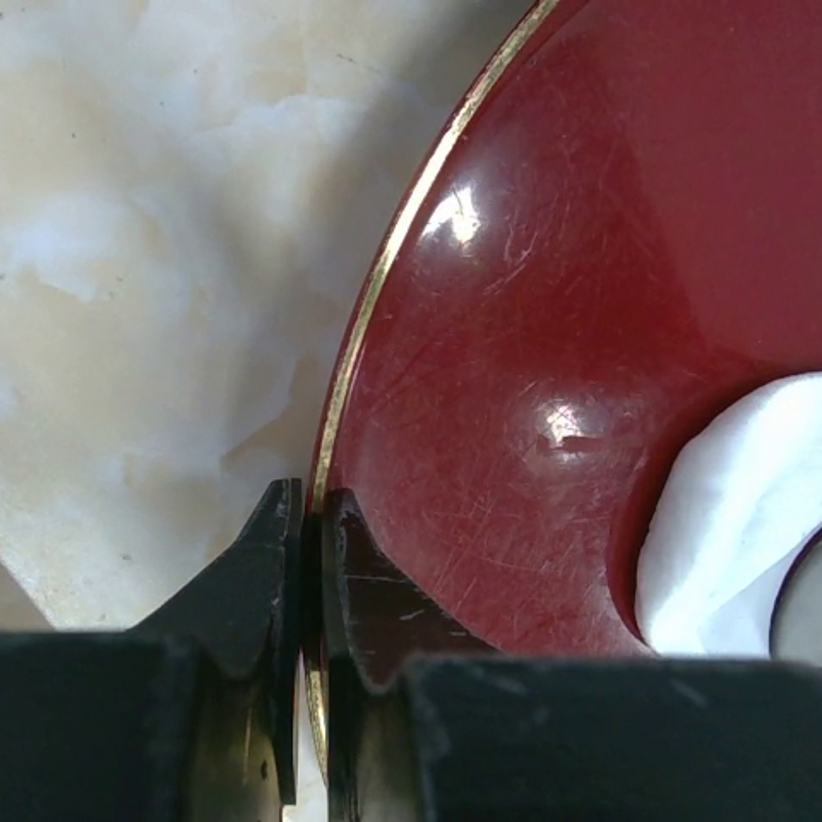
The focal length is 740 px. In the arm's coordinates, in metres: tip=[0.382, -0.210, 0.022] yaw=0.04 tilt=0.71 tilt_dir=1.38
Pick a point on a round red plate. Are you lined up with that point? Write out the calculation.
Round red plate: at (711, 214)
Spot straight below the gripper: (304, 501)
Gap right in the picture ≈ 0.085 m
Gap up in the picture ≈ 0.060 m
Picture right, in the arm's axes = (cos(yaw), sin(yaw)) = (cos(0.04), sin(0.04)) = (0.999, 0.040)
Picture up, in the arm's axes = (-sin(yaw), cos(yaw)) = (-0.040, 0.999)
Move = gap right * picture right + gap up * picture up = 0.085 * (0.999, 0.040) + 0.060 * (-0.040, 0.999) = (0.083, 0.063) m
Goal = tip + move = (0.382, -0.210) + (0.083, 0.063) = (0.465, -0.147) m
Length of the move = sqrt(0.083^2 + 0.063^2) = 0.104 m
Lined up (within 0.02 m)? 0.104 >= 0.02, so no
